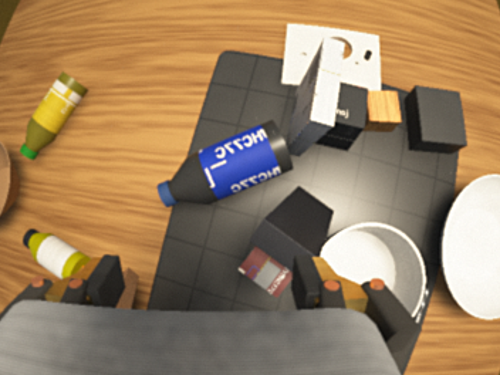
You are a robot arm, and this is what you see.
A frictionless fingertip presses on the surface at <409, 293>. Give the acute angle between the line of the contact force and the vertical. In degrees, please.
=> 88
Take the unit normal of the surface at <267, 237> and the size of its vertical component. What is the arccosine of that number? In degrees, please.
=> 23
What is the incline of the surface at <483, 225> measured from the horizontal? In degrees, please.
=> 0
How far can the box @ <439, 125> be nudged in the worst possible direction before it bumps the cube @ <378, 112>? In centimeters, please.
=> 2.3
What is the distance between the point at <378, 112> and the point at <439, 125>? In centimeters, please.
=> 7.8
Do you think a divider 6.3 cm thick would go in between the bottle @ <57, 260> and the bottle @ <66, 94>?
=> yes
